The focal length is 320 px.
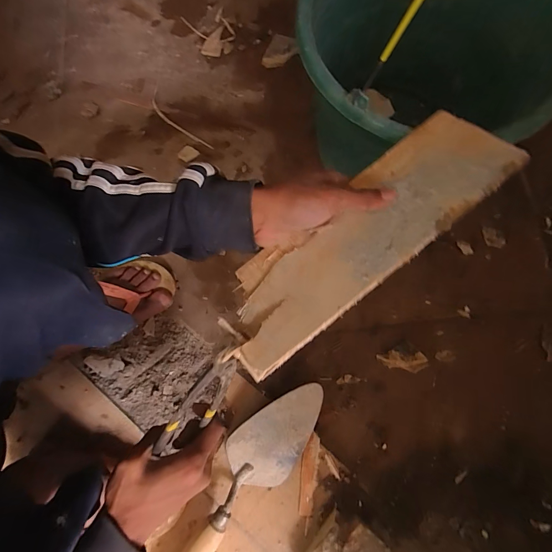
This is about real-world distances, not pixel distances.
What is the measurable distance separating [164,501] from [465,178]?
1.249 feet

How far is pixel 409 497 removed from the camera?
0.420 metres

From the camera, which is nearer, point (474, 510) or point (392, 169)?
point (392, 169)

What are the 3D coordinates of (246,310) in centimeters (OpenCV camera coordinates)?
(-2.4, 2.9, 26.7)

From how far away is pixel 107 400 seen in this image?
47.3 centimetres

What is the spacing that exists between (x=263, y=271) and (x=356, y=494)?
34.5 centimetres

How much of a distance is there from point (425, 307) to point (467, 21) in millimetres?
384

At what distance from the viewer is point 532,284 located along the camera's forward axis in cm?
48.9

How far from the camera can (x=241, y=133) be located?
0.580 m

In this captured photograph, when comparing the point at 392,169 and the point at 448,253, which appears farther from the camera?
the point at 448,253

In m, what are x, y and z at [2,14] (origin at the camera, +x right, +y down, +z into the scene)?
(-0.552, -0.528, 0.655)

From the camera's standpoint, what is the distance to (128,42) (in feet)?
2.090

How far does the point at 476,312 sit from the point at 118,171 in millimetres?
505

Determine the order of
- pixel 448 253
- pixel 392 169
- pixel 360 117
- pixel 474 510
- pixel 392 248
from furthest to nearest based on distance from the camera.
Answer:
pixel 448 253, pixel 474 510, pixel 360 117, pixel 392 169, pixel 392 248

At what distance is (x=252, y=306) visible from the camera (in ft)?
0.876

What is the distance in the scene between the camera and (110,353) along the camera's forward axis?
1.625 ft

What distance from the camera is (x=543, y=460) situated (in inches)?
16.84

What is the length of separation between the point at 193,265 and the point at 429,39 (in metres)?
0.490

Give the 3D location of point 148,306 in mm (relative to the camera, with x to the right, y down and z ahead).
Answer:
(-191, 45, 487)

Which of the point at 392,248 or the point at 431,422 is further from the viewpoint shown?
the point at 431,422

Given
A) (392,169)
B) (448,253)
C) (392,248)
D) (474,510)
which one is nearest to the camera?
(392,248)

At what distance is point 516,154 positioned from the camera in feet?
0.890

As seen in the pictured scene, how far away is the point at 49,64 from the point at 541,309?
3.194 feet
